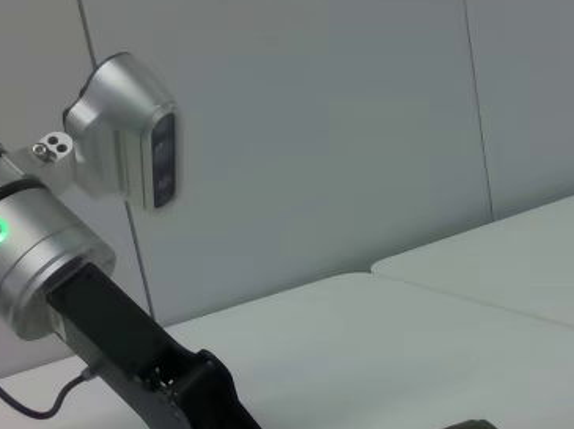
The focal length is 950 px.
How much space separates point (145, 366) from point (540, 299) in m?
0.382

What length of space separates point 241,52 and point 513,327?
14.02 inches

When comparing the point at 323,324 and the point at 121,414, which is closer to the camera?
the point at 121,414

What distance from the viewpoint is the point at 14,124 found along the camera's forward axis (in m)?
0.781

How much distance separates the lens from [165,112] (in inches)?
20.06

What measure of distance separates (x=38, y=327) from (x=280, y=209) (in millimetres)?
443

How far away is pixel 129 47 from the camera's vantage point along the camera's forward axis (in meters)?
0.816

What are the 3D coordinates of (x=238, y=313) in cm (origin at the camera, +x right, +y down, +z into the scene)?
(-4.3, 8.8, 84.2)

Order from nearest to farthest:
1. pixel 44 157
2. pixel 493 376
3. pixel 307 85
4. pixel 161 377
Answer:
pixel 161 377 → pixel 44 157 → pixel 493 376 → pixel 307 85

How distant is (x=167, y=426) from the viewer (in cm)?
45.7

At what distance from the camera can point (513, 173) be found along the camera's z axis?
1.016 meters

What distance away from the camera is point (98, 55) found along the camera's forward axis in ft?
2.641

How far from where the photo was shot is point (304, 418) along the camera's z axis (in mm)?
587

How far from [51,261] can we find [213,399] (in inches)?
3.87

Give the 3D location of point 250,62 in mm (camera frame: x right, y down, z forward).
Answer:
(-32, -138, 865)

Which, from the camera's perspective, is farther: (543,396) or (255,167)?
(255,167)

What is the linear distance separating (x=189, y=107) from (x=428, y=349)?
319mm

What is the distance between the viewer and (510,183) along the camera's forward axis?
1.015m

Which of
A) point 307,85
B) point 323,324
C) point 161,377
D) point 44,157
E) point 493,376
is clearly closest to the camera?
point 161,377

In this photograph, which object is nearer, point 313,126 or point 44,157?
point 44,157

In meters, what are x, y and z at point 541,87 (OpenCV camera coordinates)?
(0.274, -0.137, 1.017)

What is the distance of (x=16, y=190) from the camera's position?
0.467 metres

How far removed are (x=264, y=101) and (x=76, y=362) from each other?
284mm
